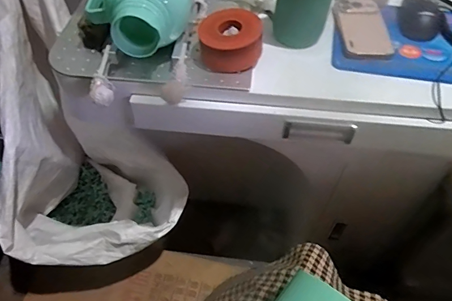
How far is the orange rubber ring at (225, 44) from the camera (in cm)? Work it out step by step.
Opposite edges: (197, 31), (263, 31)
Real size ≈ 10.6 cm
Apparent size = 263 - 197 = 66 px
Focal length ≈ 380 px
Depth = focal length × real size / apparent size = 380 × 10.6 / 66 = 61.0 cm
